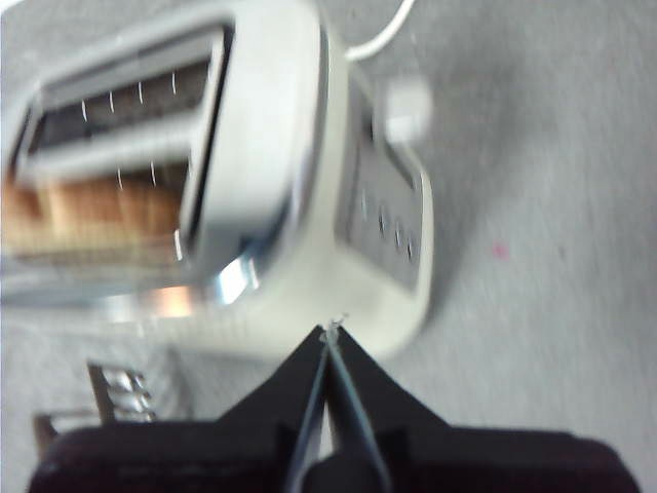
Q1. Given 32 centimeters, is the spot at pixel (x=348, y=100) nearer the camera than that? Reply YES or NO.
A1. YES

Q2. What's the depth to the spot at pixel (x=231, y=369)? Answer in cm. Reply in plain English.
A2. Seen from the camera, the spot at pixel (x=231, y=369) lies at a depth of 38.1 centimeters.

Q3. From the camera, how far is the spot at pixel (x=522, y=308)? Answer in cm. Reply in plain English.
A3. In this image, the depth of the spot at pixel (x=522, y=308) is roughly 29.1 centimeters.

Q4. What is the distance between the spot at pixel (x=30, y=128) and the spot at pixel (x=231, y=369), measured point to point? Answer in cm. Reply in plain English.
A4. The actual distance between the spot at pixel (x=30, y=128) and the spot at pixel (x=231, y=369) is close to 22.2 centimeters.

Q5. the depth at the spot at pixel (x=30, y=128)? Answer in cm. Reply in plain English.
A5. The distance from the camera to the spot at pixel (x=30, y=128) is 27.8 centimeters.

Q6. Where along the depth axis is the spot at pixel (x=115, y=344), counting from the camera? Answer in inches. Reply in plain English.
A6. The range from the camera to the spot at pixel (x=115, y=344) is 17.8 inches.

